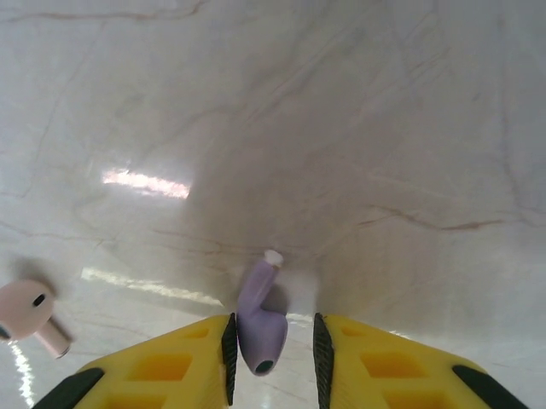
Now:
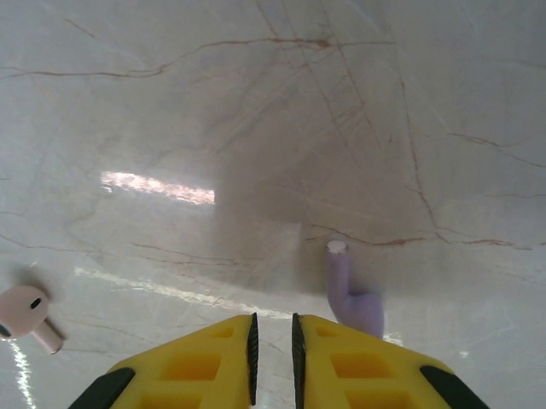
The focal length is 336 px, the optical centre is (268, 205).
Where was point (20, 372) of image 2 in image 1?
[22, 378]
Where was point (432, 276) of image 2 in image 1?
[507, 266]
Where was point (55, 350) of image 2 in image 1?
[60, 353]
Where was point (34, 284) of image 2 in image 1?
[37, 278]
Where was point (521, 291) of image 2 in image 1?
out of view
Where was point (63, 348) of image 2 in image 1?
[70, 351]
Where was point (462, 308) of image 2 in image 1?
[540, 304]
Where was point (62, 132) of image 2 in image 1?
[72, 92]
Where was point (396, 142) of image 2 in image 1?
[483, 100]
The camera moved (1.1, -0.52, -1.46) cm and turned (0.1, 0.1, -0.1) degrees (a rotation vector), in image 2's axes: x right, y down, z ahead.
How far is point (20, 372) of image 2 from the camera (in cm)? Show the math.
Same point in image 1: (22, 378)
Lens distortion: small
Corrected for the turn = (22, 378) rotated by (-0.1, -0.1, 0.1) degrees = (21, 379)
Parallax in y = 379 - 372 = 7 px, too small to triangulate
Depth by eye ≈ 14.0 cm
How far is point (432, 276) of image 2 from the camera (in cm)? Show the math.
Same point in image 1: (507, 266)
Lens distortion: small
Corrected for the turn = (507, 266) rotated by (-0.1, -0.1, 0.1) degrees = (506, 267)
Parallax in x = 506 - 432 = 74 px
Pixels from centre = 506 - 268 = 238 px
Depth = (focal length × move right - pixels from centre × move ahead) / parallax = (336 × 1.1 - 238 × (-1.46)) / 74 = (369.6 - (-347.48)) / 74 = 717.08 / 74 = 9.7 cm
